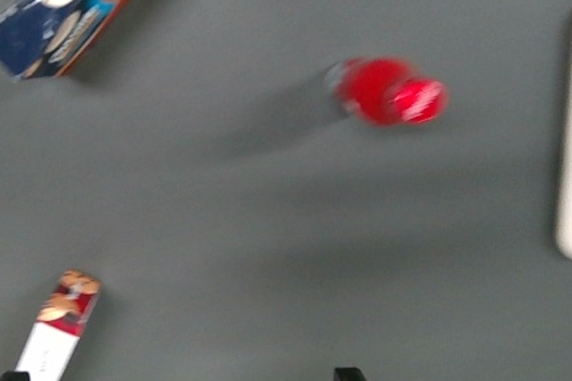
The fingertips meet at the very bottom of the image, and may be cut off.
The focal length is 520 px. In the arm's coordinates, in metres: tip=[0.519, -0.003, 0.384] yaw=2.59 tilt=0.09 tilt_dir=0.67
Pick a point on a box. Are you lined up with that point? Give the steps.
Box: pixel (60, 337)
Where the gripper would land: (212, 168)
Error right in the image ≈ -0.147 m
Error up in the image ≈ -0.153 m
Image right, in the arm's axes = (cos(yaw), sin(yaw)) = (cos(2.59), sin(2.59)) = (-0.852, 0.524)
Image up, in the arm's axes = (-sin(yaw), cos(yaw)) = (-0.524, -0.852)
Move = error right × image right + error up × image up = -0.147 × (-0.852, 0.524) + (-0.153) × (-0.524, -0.852) = (0.205, 0.053) m
Goal = tip + move = (0.519, -0.003) + (0.205, 0.053) = (0.724, 0.050) m
Distance to move = √(0.205² + 0.053²) = 0.212 m
Lined up (within 0.02 m)? 0.212 ≥ 0.02, so no
